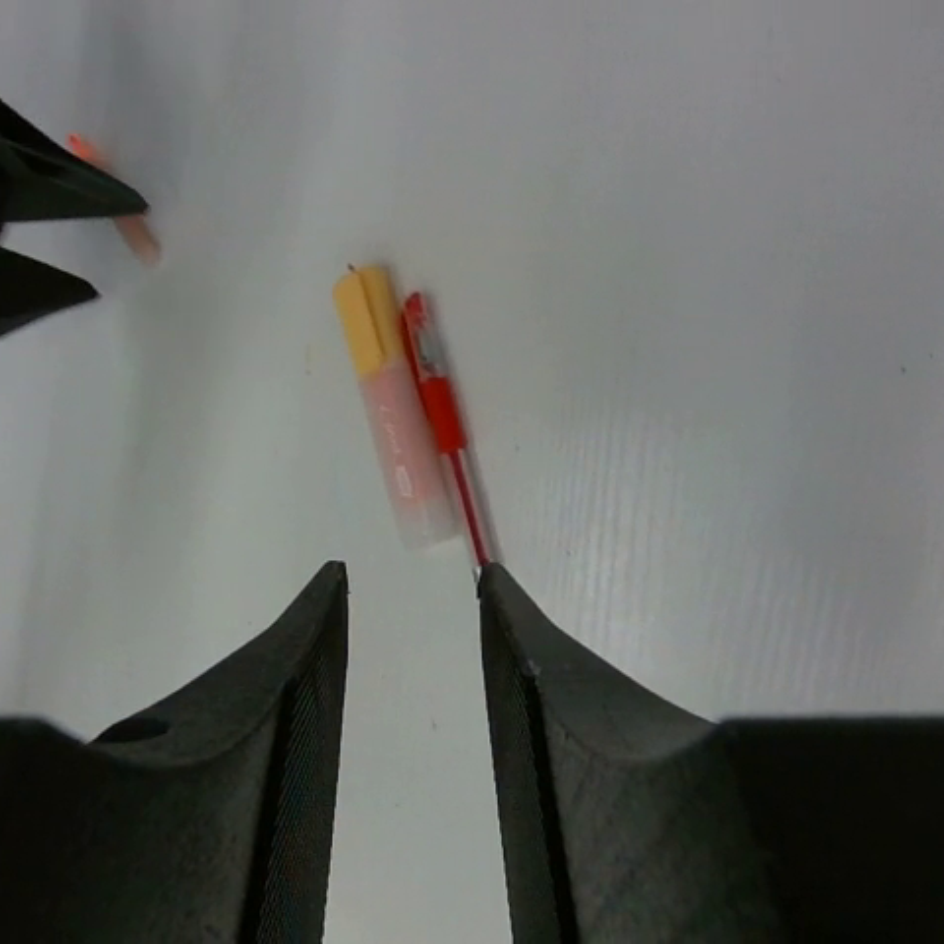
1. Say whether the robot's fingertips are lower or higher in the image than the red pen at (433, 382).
The robot's fingertips are lower in the image.
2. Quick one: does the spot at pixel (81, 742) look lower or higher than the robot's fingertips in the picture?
In the picture, the spot at pixel (81, 742) appears lower than the robot's fingertips.
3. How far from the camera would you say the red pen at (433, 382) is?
Close to 29.9 cm.
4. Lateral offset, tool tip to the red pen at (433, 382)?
0.7 cm right or so.
